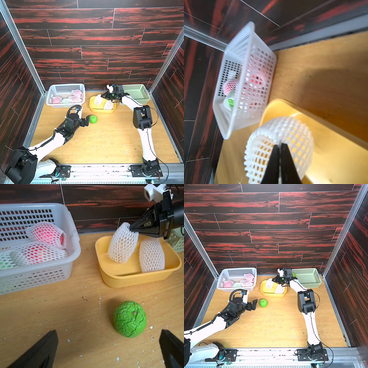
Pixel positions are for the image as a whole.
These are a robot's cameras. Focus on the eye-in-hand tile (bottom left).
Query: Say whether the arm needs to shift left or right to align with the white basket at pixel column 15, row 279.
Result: left
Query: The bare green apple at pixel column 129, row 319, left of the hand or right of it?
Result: right
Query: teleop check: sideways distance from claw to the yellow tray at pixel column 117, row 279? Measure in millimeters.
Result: right: 25
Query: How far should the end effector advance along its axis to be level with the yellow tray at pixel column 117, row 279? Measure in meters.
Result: 0.17
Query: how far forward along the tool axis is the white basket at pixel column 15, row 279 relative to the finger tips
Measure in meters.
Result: 0.13
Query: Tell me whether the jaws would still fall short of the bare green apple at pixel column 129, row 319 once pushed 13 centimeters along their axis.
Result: No.
